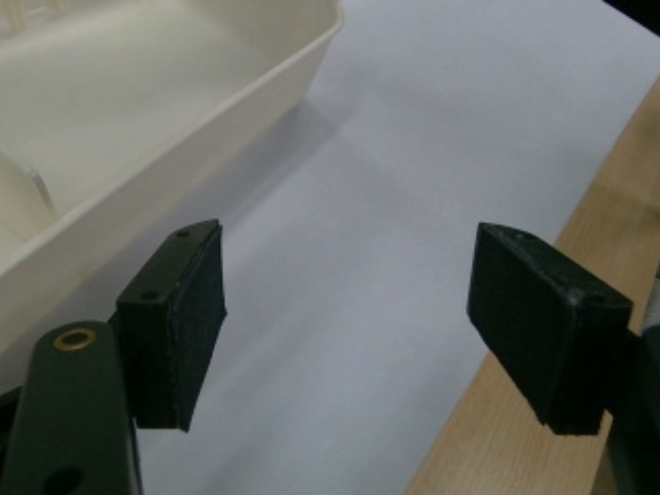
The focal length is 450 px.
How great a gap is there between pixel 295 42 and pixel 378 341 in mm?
158

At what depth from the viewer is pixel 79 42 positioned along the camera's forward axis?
21.5 cm

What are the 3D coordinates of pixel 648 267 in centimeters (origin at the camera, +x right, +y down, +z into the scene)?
(20.1, 1.2, 29.4)

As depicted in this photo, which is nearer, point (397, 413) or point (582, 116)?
point (397, 413)

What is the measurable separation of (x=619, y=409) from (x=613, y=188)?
30.2 cm

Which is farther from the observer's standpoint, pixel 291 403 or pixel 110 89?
pixel 110 89

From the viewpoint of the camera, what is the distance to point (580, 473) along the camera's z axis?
205 mm

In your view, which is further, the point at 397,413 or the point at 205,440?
the point at 397,413

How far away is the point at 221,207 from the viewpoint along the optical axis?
0.195m

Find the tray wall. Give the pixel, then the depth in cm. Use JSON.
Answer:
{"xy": [178, 174], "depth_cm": 16.2}

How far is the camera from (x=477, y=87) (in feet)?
1.001

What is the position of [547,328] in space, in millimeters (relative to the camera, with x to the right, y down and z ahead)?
(38, 14, 81)

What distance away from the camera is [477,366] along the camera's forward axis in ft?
0.641

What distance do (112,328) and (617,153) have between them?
384 millimetres

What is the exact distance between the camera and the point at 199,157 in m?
0.168

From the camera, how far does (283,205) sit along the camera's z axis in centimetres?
20.6

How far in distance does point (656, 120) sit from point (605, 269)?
200 mm

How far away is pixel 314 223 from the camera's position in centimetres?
20.6
